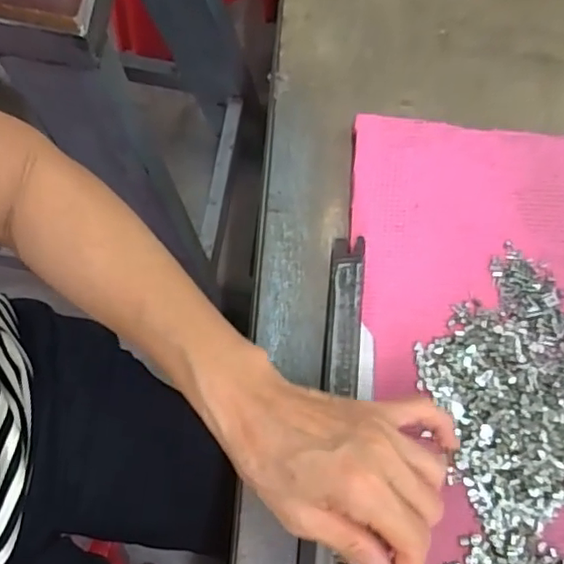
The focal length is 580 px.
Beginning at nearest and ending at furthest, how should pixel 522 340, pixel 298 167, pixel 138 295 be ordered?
pixel 138 295
pixel 522 340
pixel 298 167

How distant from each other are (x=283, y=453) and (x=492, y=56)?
0.348 metres

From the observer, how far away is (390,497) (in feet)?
0.900

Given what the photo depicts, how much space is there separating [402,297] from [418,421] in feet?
0.314

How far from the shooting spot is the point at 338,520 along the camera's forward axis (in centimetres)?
29.1

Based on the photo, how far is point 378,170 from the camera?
0.416 meters

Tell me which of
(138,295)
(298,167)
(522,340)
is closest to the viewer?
(138,295)

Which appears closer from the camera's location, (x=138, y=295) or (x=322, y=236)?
(x=138, y=295)

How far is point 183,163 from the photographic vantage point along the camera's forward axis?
1177mm

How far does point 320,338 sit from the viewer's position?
1.290 feet

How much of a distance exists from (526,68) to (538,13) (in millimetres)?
45

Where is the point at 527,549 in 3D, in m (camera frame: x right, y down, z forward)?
(0.147, 0.163, 0.345)

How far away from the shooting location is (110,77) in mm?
607

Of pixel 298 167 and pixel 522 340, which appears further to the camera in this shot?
pixel 298 167

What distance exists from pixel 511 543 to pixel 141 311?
26.0 centimetres

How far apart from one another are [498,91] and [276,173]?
18.2 centimetres

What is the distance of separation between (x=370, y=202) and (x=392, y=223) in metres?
0.021

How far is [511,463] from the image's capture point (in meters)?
0.359

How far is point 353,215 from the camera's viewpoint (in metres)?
0.408

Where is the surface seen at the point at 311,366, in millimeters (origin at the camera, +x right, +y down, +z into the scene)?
(18, 58, 386)

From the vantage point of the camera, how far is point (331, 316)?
0.383 metres

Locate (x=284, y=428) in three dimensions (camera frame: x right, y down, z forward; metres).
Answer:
(0.001, 0.076, 0.291)
